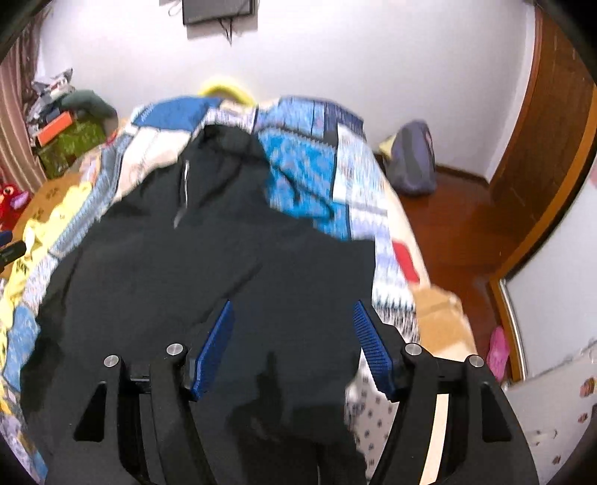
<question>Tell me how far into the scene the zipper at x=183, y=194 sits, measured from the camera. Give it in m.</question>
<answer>Depth: 0.315m.</answer>
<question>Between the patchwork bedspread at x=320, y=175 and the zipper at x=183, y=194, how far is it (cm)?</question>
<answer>Close to 27.8cm.</answer>
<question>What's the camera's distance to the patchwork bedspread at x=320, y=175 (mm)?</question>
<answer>Roughly 462mm.</answer>
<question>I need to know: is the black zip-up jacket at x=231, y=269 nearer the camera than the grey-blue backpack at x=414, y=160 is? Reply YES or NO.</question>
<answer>YES</answer>
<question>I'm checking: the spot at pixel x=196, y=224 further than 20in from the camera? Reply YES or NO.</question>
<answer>NO</answer>
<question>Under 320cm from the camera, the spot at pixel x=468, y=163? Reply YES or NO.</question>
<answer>YES</answer>
